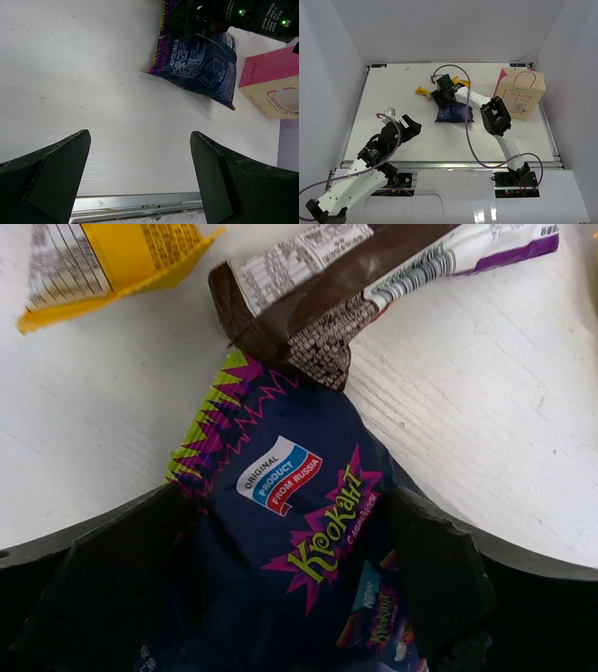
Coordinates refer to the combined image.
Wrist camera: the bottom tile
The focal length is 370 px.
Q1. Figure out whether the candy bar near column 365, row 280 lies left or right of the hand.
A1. right

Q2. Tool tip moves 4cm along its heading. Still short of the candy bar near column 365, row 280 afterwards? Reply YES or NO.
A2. NO

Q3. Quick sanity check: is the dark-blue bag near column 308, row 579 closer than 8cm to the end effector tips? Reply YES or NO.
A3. YES

